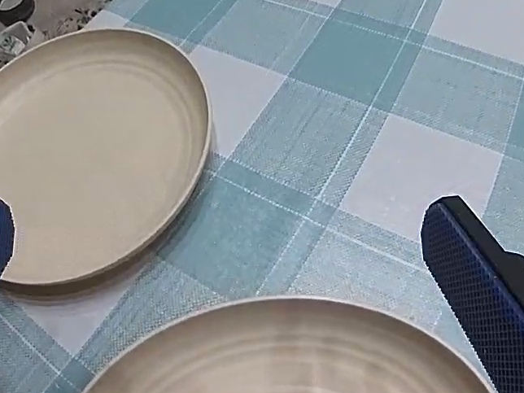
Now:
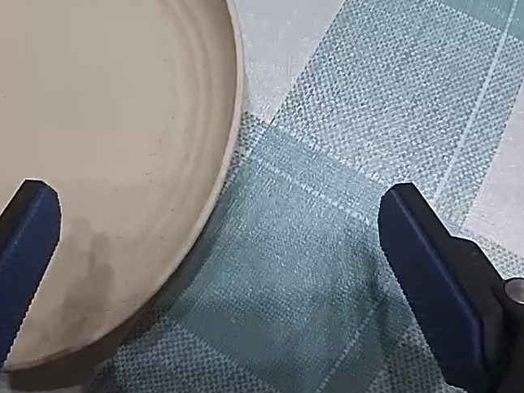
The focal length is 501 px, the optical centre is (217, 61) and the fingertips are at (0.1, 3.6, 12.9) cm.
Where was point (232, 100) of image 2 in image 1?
[202, 147]
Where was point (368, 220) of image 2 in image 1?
[281, 206]
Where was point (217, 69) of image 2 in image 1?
[199, 130]
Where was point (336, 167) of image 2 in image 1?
[264, 179]
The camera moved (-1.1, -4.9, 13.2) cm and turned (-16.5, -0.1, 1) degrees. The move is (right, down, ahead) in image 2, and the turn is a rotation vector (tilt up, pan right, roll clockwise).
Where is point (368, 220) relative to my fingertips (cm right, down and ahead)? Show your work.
In image 1: (281, 206)
Lens distortion: noticeable, but triangulation still works here
With the camera's turn undone = (281, 206) rotated by (16.5, 0.1, -1) degrees = (281, 57)
Disparity in y = 57 - 220 = -163 px
Pixels from centre = 57 - 61 = -4 px
Depth = (focal length × move down - pixels from centre × move ahead) / disparity = (501 × (-4.9) - (-4) × 13.2) / (-163) = (-2454.9 - (-52.8)) / (-163) = -2402.1 / (-163) = 14.7 cm
Right of the camera ≈ 4.7 cm
Down from the camera ≈ 5.0 cm
From the fingertips = (right, down, depth) - fingertips = (4.7, 5.0, 14.7) - (0.1, 3.6, 12.9) = (4.6, 1.4, 1.8) cm
Between the fingers? maybe
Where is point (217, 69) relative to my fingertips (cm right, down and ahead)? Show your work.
In image 1: (199, 130)
Lens distortion: small
With the camera's turn undone = (199, 130) rotated by (16.5, 0.1, -1) degrees = (200, -15)
Disparity in y = -15 - 69 = -84 px
Pixels from centre = -15 - 61 = -76 px
Depth = (focal length × move down - pixels from centre × move ahead) / disparity = (501 × (-4.9) - (-76) × 13.2) / (-84) = (-2454.9 - (-1003.2)) / (-84) = -1451.7 / (-84) = 17.3 cm
Right of the camera = (x - centre x) × depth / focal length = (217 - 217) × 17.3 / 501 = 0.0 cm
Down from the camera = (y - centre y) × depth / focal length = (69 - 61) × 17.3 / 501 = 0.3 cm
From the fingertips = (right, down, depth) - fingertips = (0.0, 0.3, 17.3) - (0.1, 3.6, 12.9) = (-0.1, -3.3, 4.4) cm
Between the fingers? no
